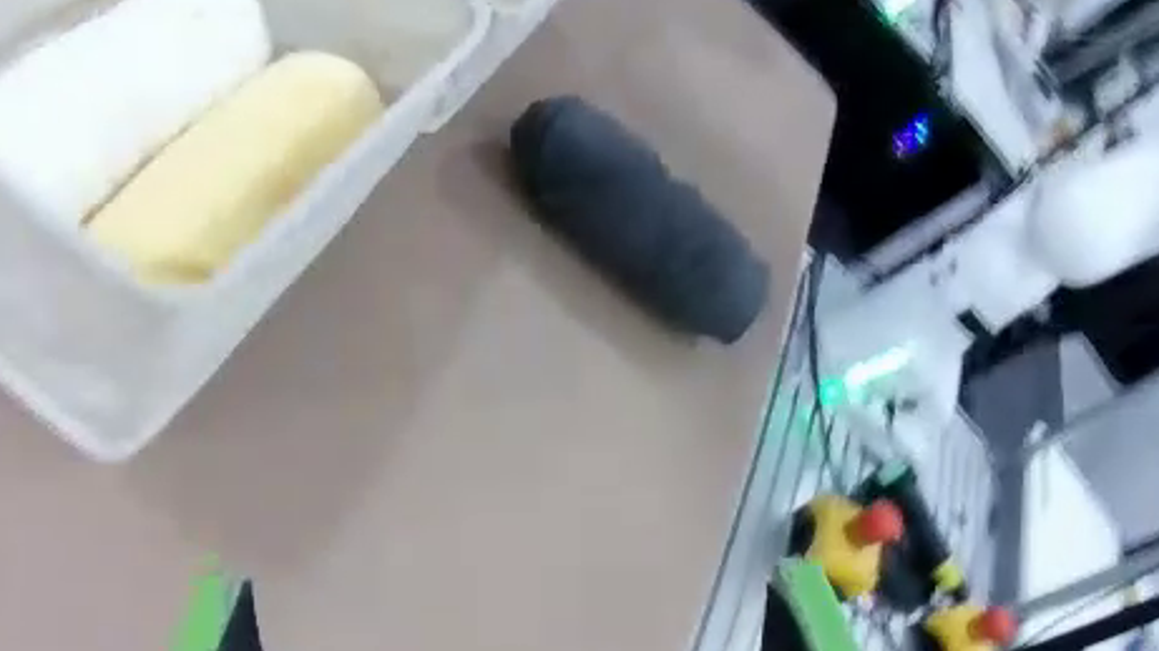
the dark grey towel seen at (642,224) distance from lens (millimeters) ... 589
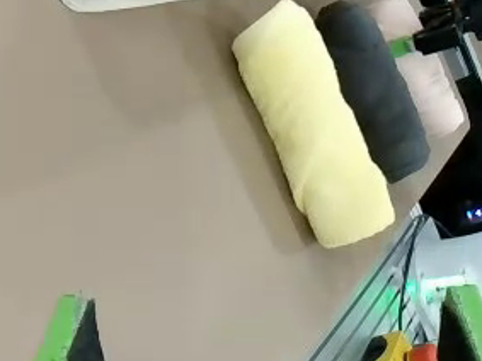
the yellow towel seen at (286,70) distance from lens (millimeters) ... 529
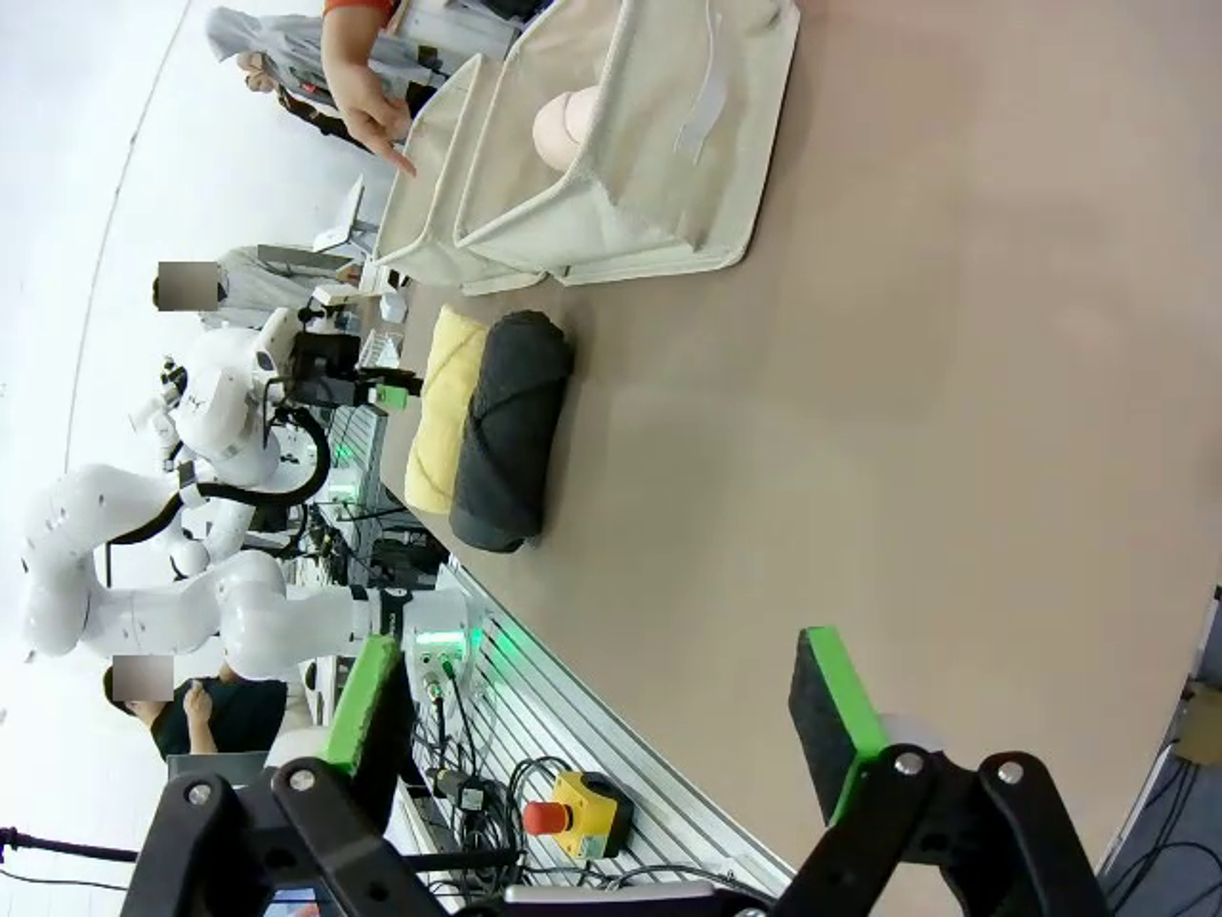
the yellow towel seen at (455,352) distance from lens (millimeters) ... 717
